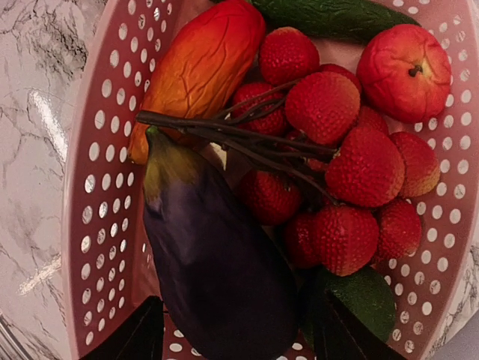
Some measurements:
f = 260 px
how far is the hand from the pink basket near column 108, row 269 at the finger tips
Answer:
The pink basket is 8.7 cm away.
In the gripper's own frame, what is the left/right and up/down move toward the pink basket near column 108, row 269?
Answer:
Aligning the claw with the pink basket near column 108, row 269 in the gripper's frame takes 7.5 cm to the left and 2.1 cm down.
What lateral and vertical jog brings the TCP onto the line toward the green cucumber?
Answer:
7.2 cm to the right and 12.0 cm up to line up with the green cucumber.
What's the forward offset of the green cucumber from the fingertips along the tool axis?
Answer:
That'd be 10.9 cm.
